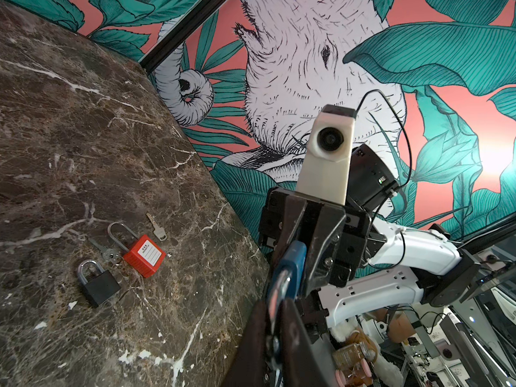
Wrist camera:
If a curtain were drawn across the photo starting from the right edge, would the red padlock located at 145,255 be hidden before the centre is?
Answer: No.
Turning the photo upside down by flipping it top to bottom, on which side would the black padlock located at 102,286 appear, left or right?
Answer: Left.
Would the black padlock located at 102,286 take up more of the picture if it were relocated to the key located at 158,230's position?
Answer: No.
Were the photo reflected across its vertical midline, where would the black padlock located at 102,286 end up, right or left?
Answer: Right.
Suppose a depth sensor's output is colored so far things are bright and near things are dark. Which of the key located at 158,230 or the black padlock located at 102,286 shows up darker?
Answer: The black padlock.
